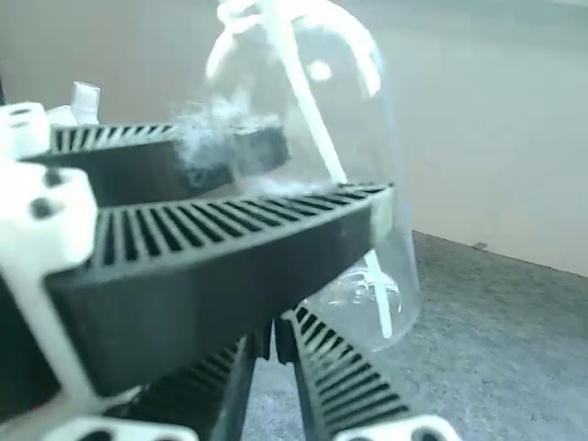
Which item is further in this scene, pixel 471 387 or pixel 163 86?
pixel 163 86

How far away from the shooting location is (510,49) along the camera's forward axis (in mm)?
368

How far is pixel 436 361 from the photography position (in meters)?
0.298

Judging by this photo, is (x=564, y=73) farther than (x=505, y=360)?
Yes

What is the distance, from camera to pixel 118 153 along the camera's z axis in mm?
92

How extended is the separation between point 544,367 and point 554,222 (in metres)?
0.168

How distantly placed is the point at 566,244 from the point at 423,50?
23.9 cm

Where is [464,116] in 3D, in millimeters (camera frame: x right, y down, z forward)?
(156, -102, 405)

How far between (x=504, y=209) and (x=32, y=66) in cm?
65.1

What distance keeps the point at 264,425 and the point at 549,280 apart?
12.51 inches

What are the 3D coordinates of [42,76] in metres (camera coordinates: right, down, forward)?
(-0.374, -0.206, 0.591)

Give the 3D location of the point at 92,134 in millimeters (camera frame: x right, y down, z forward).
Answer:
(-49, -20, 96)

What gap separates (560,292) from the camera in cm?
39.0

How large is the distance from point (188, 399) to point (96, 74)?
0.583 metres

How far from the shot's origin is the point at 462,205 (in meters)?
0.440

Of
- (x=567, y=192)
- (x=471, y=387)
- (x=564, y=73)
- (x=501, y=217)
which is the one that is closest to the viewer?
(x=471, y=387)

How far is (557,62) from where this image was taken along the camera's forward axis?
14.11 inches

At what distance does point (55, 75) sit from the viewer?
581 mm

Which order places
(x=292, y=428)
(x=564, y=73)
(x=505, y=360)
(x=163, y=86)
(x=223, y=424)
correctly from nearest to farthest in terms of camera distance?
(x=223, y=424) < (x=292, y=428) < (x=505, y=360) < (x=564, y=73) < (x=163, y=86)

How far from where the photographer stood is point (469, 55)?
15.03 inches

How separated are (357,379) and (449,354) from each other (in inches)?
9.65

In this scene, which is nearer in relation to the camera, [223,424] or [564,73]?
[223,424]

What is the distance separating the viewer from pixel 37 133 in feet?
0.283
